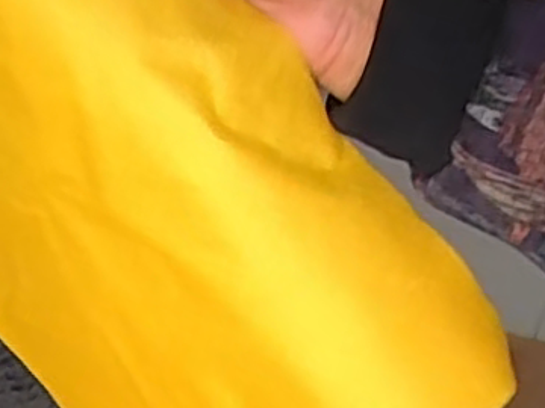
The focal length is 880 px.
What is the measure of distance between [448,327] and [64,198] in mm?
160

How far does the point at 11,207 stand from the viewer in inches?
15.24

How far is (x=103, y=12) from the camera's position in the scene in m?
0.31

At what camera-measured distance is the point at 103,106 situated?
316 mm

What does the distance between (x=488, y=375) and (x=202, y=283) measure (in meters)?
0.11

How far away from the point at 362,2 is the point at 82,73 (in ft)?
0.34

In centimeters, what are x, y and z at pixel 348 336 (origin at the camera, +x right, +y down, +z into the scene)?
(2.7, 4.9, 33.7)

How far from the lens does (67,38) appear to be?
1.016 ft

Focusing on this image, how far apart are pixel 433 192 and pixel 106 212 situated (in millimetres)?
126

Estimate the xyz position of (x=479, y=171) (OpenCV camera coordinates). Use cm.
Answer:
(7.2, -1.2, 32.3)

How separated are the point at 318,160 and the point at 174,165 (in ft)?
0.18

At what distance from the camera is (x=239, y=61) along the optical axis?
1.047ft

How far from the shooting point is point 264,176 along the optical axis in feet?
1.05

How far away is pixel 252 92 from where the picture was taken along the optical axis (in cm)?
32.1

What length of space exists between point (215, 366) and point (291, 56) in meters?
0.13

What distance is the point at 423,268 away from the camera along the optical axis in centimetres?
34.5

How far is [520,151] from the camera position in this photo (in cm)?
31.9

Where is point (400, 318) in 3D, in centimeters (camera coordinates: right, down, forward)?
(4.7, 4.3, 34.1)
